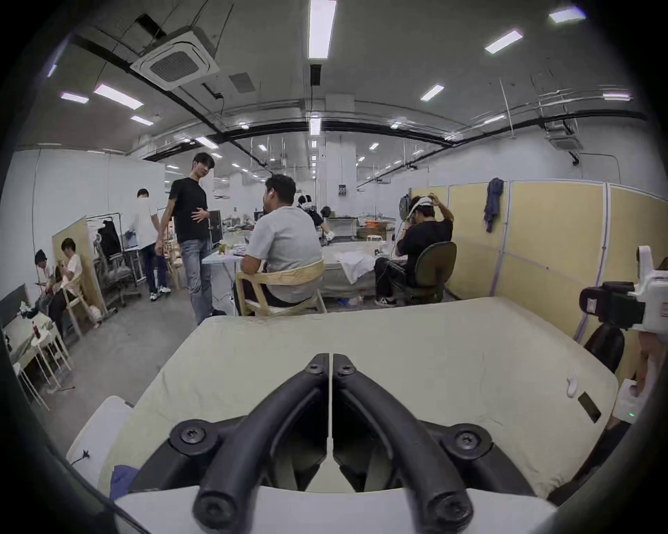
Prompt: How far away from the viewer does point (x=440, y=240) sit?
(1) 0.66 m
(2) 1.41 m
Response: 2

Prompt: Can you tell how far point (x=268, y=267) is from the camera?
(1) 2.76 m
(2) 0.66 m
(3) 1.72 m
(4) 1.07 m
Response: 4

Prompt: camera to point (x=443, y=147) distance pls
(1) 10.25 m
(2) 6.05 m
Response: 2

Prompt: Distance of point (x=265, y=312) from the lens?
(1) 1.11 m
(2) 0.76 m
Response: 1

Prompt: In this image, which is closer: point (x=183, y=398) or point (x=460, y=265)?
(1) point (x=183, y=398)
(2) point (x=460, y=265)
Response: 1

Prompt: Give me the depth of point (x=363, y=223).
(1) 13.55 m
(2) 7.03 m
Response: 2

